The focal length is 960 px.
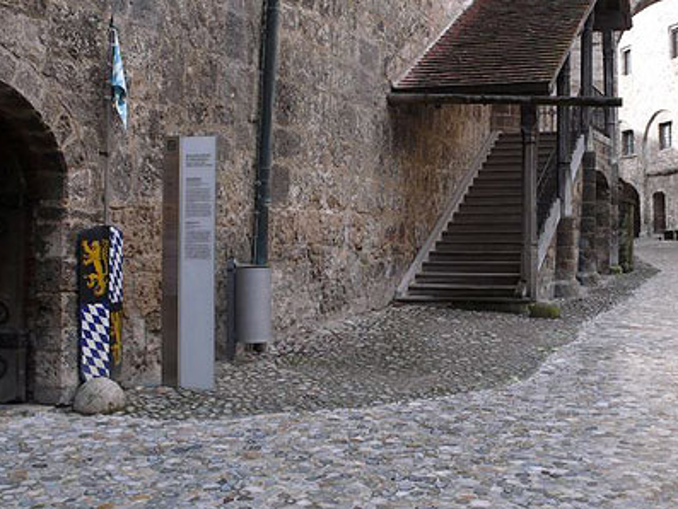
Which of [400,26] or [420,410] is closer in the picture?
[420,410]

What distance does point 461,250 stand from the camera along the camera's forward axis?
1174 centimetres

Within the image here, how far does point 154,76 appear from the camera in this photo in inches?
256

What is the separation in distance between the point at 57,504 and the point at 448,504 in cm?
150

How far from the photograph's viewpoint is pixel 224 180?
24.4ft

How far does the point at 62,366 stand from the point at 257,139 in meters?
2.81

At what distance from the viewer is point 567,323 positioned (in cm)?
1004

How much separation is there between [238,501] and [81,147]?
2754 mm

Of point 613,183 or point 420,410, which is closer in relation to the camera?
point 420,410

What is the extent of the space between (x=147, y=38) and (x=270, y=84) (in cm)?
155

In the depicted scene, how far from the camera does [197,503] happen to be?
12.4 feet

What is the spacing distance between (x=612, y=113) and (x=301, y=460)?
14374mm

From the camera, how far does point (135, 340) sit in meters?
6.35

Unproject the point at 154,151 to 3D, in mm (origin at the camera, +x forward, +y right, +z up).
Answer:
(6472, -1206, 680)

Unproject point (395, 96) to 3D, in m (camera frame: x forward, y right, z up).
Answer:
(10.38, 0.61, 1.70)

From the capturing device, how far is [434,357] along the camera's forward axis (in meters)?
7.63

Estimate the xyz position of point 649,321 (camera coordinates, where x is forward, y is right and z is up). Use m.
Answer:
(10.09, 3.32, -0.72)

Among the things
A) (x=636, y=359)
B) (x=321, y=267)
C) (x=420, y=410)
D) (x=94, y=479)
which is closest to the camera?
(x=94, y=479)

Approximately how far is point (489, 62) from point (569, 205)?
260 cm

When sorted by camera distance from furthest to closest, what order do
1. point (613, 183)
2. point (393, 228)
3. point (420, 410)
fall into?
1. point (613, 183)
2. point (393, 228)
3. point (420, 410)

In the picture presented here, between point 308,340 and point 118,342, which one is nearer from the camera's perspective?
point 118,342

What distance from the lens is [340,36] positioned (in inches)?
364

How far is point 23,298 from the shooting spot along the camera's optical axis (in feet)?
19.0
